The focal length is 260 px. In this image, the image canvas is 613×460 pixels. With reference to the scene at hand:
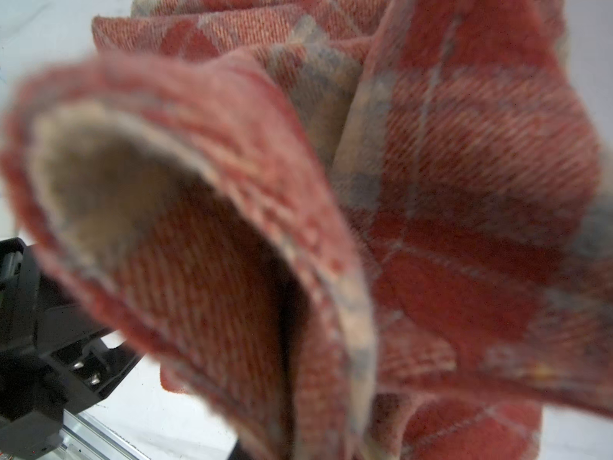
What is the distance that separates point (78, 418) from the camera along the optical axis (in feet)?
0.891

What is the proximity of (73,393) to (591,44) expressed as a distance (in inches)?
11.82

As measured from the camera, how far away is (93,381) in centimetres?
13.8

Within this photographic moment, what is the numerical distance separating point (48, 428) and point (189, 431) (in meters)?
0.142

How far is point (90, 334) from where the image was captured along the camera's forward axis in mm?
125

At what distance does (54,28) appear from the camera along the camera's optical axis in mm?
189

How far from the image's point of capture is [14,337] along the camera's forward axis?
10.7 centimetres

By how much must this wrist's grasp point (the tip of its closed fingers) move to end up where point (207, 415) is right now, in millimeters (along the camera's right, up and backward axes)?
(-86, -107, -134)

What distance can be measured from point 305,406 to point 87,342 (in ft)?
0.464

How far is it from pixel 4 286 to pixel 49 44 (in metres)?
0.186

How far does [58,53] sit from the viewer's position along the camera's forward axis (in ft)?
0.632

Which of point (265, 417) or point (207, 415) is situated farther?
point (207, 415)

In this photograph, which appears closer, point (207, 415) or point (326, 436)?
point (326, 436)

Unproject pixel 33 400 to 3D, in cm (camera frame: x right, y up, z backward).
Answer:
(-12.9, -7.5, -11.4)

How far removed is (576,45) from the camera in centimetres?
12.4

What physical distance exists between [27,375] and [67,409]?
0.038 metres

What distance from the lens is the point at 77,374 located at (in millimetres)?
128

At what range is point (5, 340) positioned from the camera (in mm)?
106

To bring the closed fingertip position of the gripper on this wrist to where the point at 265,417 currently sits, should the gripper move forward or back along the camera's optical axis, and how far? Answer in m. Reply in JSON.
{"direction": "back", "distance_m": 0.042}

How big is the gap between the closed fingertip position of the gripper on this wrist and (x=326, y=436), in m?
0.050

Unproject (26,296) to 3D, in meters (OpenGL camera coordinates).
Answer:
(-0.140, -0.031, -0.120)

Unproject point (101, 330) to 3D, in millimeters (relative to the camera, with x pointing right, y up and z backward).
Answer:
(-111, -51, -133)

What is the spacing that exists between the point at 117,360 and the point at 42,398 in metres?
0.035
